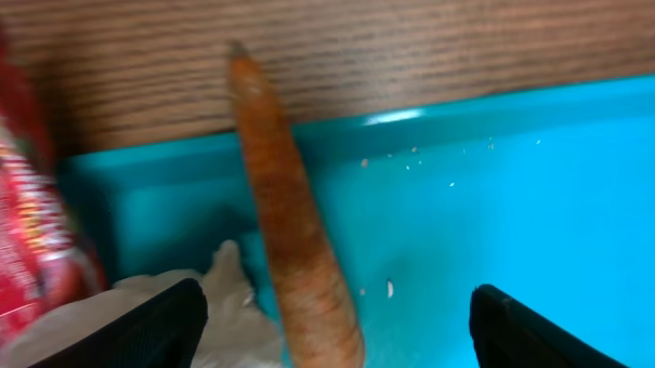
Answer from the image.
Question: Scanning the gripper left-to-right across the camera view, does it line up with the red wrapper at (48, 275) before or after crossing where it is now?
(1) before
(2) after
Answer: 1

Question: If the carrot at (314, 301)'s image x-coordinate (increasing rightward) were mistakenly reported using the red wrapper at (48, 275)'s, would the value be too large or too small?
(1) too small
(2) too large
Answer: 1

